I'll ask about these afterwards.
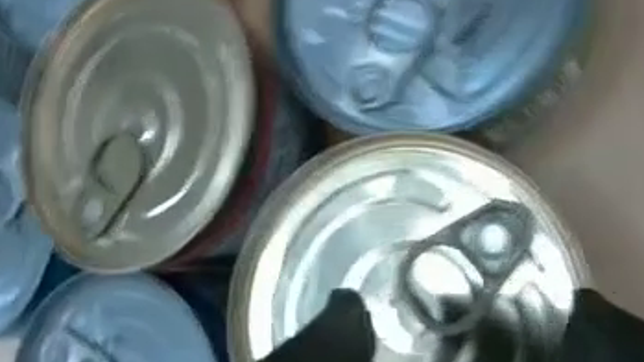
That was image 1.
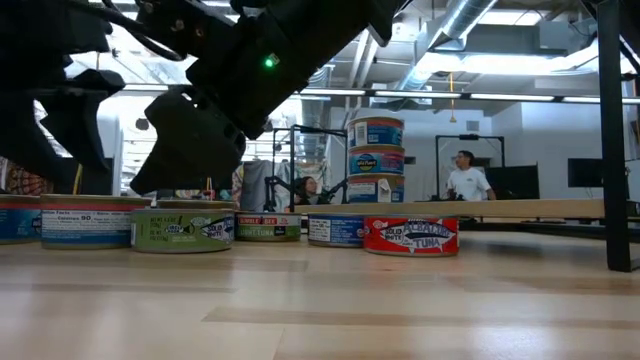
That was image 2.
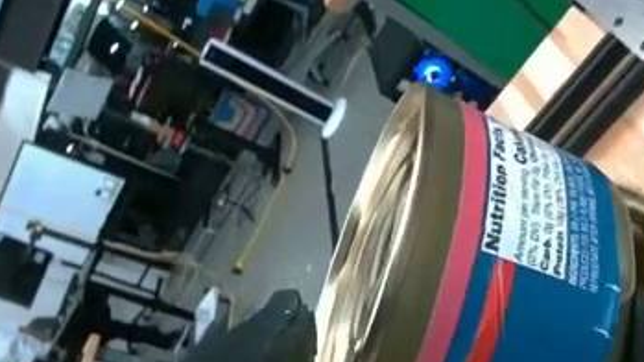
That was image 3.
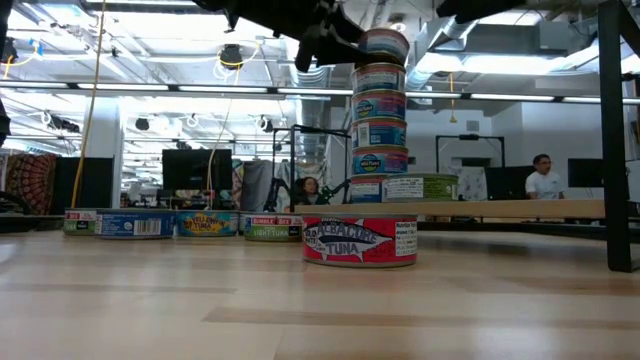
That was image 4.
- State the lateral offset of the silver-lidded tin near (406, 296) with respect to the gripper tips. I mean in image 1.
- Left: 1.1 cm.
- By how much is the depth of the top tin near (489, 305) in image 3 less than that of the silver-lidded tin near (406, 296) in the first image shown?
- 3.5 cm.
